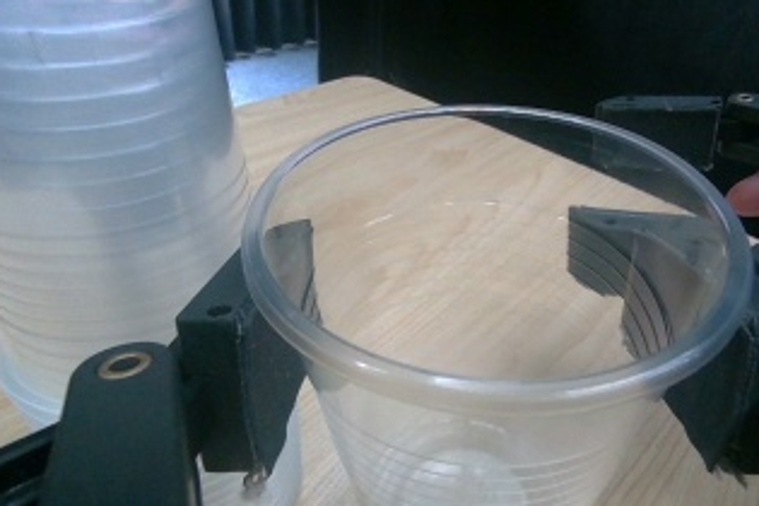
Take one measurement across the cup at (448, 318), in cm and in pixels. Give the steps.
Physical size ≈ 6.1 cm
Opposite edges: (266, 318), (738, 318)
Size in the image = 738 − 266 = 472 px
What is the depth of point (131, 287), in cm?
10.5
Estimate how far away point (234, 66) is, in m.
2.225
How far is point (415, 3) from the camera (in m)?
1.352
